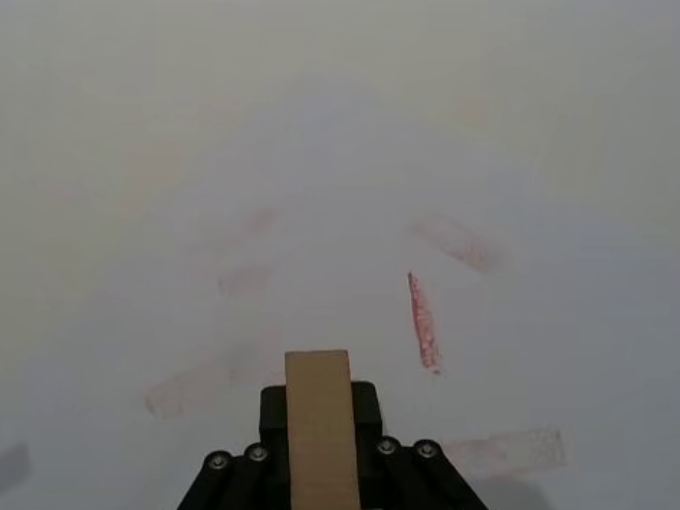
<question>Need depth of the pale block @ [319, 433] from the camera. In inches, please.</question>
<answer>Approximately 5.9 in.</answer>
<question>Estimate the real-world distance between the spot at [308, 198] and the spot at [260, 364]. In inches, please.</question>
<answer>Approximately 2.8 in.</answer>
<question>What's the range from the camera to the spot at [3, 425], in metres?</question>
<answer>Approximately 0.196 m.</answer>
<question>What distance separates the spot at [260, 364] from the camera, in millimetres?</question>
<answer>Approximately 201 mm.</answer>
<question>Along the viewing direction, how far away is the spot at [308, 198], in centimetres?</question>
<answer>Approximately 23.1 cm.</answer>
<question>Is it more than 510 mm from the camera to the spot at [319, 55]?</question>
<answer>No.</answer>
